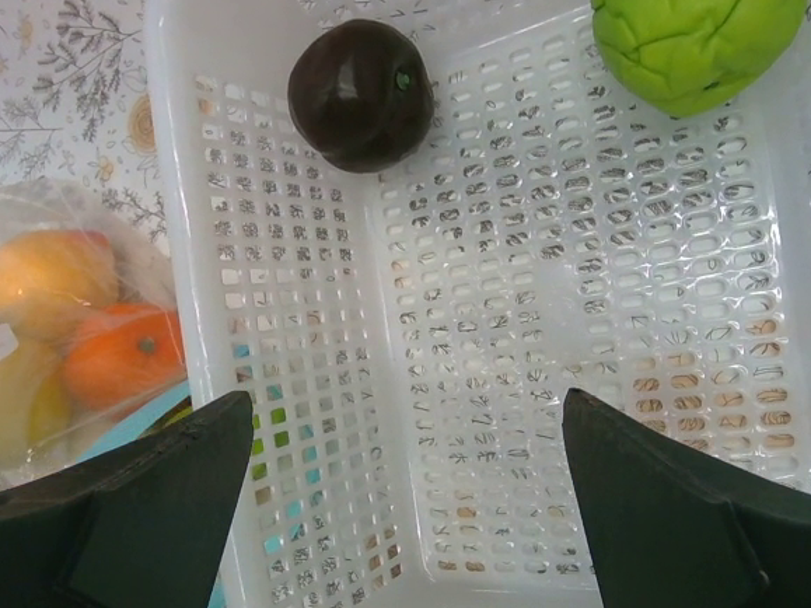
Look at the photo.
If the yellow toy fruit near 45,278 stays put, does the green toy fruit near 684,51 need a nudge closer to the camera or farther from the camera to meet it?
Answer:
farther
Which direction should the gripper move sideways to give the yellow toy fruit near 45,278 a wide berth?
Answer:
right
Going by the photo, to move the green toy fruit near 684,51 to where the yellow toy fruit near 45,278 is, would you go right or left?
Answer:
left
